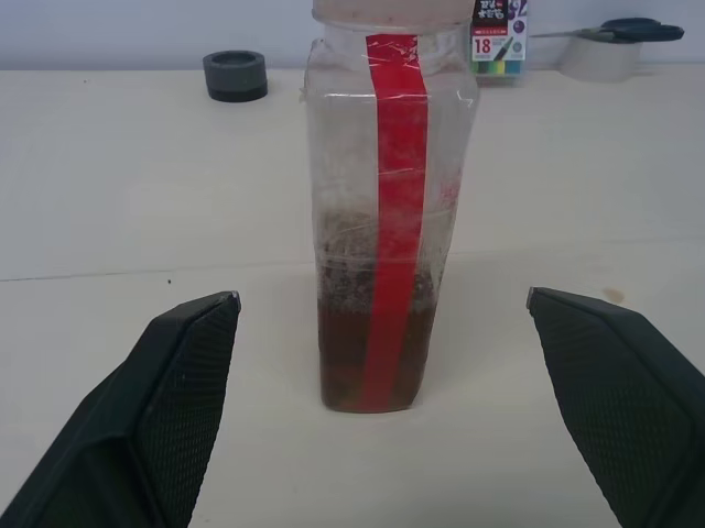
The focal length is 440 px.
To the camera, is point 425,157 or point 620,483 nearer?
point 620,483

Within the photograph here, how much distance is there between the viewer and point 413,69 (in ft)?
0.362

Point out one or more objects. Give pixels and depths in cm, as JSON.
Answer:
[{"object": "drink", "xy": [370, 351], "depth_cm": 15.9}]

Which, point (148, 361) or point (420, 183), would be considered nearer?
point (148, 361)

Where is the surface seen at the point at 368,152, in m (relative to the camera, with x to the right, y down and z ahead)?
(0.003, -0.031, 0.116)

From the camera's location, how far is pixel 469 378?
194 mm

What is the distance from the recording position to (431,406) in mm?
184

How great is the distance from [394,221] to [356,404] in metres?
0.085

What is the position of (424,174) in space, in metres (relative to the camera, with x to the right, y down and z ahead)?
(0.019, -0.026, 0.120)

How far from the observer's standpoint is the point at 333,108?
0.110 meters

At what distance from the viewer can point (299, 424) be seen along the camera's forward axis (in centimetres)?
17.7

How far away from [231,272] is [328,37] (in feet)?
0.529

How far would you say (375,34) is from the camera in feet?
0.358

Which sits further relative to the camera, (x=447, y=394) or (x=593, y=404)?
(x=447, y=394)

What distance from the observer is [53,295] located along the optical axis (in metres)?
0.230

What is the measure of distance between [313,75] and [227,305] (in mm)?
63

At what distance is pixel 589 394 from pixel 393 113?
7.7cm

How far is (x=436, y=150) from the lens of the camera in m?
0.116
